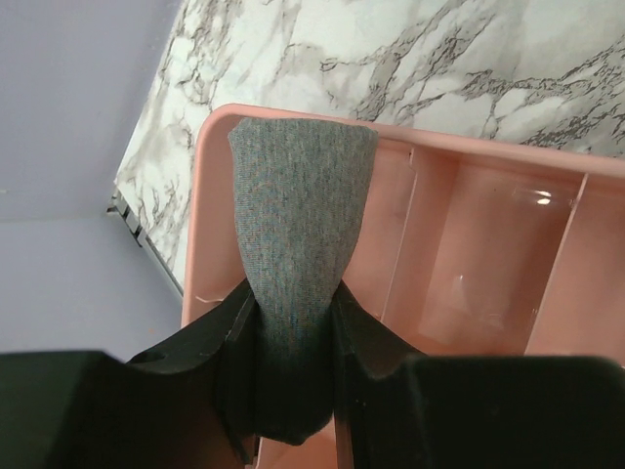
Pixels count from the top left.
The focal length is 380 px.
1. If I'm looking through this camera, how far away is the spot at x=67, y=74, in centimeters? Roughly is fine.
~32 cm
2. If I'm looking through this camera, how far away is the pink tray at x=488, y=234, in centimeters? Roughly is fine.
~21 cm
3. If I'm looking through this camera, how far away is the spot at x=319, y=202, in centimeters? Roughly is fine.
~11 cm
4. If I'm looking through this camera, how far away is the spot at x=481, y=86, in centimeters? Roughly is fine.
~21 cm
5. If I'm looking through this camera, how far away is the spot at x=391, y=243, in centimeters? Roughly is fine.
~25 cm
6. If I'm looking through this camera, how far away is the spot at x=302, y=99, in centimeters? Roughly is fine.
~27 cm
